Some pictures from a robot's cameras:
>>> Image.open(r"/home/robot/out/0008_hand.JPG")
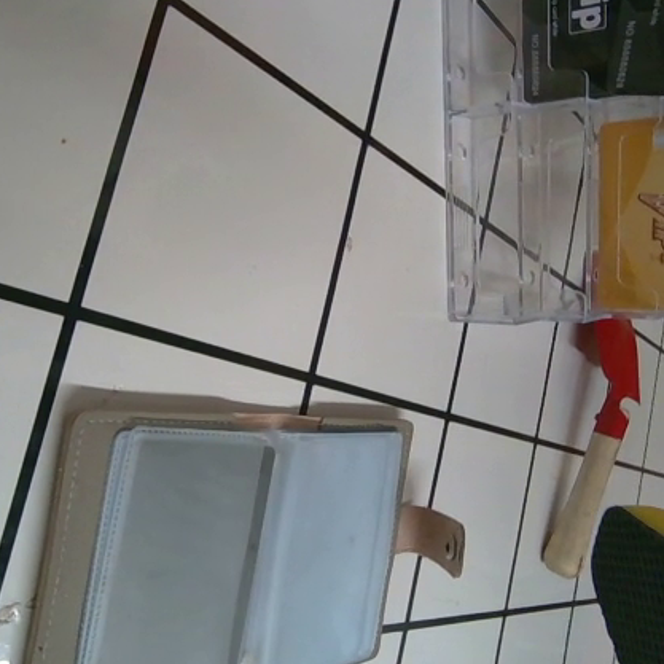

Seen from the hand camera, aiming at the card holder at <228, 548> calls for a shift down.
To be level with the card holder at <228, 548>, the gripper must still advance eight centimetres.
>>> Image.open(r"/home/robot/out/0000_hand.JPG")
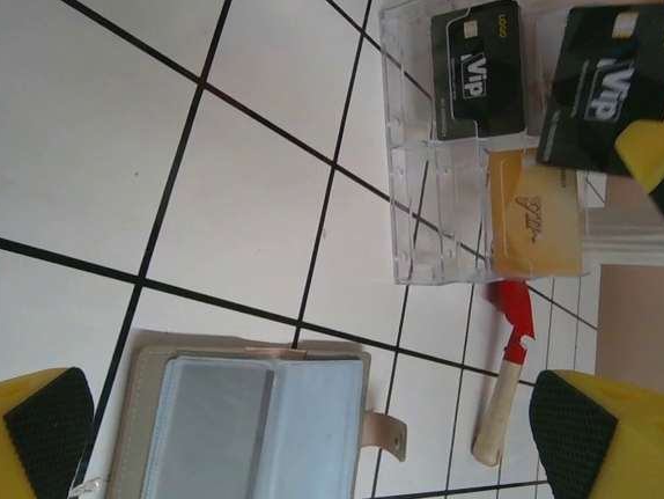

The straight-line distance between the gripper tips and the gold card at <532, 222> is twenty-eight centimetres.
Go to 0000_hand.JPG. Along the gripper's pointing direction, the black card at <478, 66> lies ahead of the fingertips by twenty-six centimetres.
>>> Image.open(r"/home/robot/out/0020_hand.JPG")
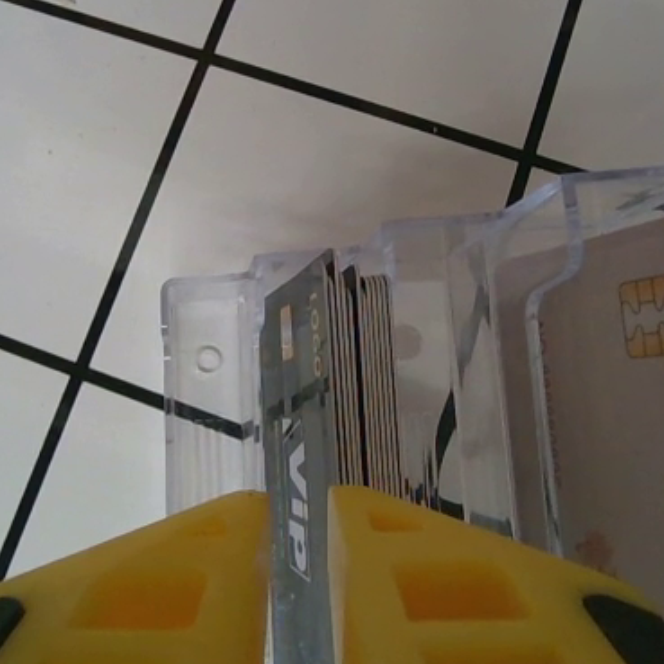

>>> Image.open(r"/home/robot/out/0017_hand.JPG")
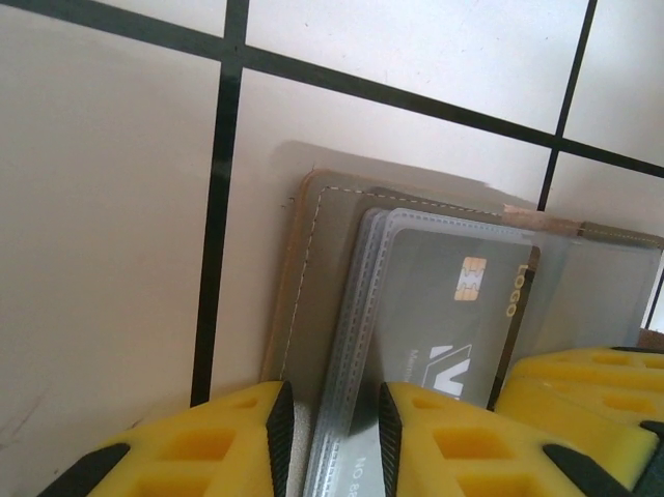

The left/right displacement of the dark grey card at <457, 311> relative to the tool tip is three centimetres to the right.
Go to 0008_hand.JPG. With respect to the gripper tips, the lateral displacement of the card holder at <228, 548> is two centimetres to the left.
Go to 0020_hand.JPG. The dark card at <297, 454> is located four centimetres from the end effector's fingertips.
